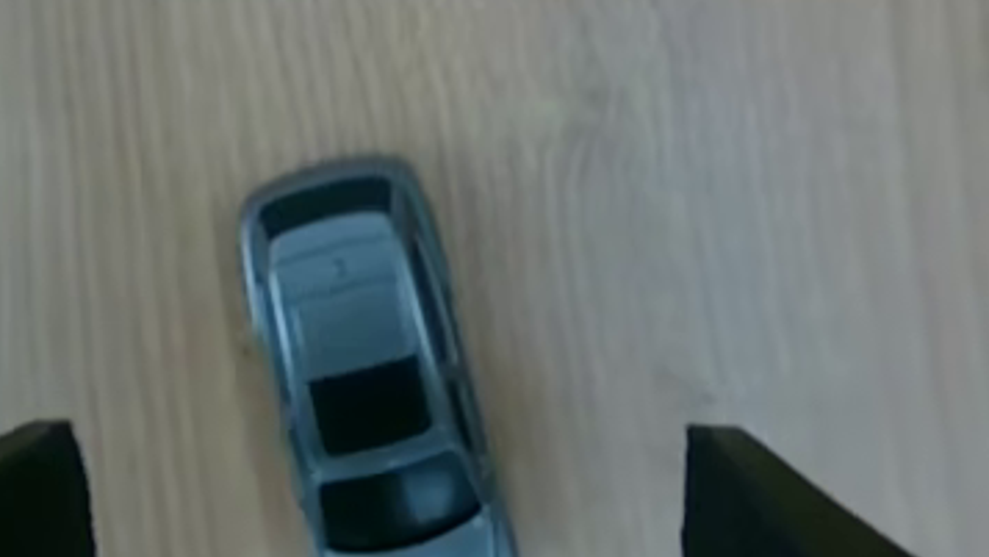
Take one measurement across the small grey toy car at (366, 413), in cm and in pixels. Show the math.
True size ~ 2.4 cm
Edges: (286, 434), (471, 388)
Apparent size = sqrt((471 - 286)**2 + (434 - 388)**2) = 191 px
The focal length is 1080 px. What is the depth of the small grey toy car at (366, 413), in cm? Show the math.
Distance from the camera = focal length * true size / apparent size = 1080 * 2.4 / 191 = 13.6 cm
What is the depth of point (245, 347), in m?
0.154
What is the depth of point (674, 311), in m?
0.162
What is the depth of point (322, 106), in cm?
15.8
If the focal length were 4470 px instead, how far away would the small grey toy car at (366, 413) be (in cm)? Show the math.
Distance from the camera = focal length * true size / apparent size = 4470 * 2.4 / 191 = 56.2 cm
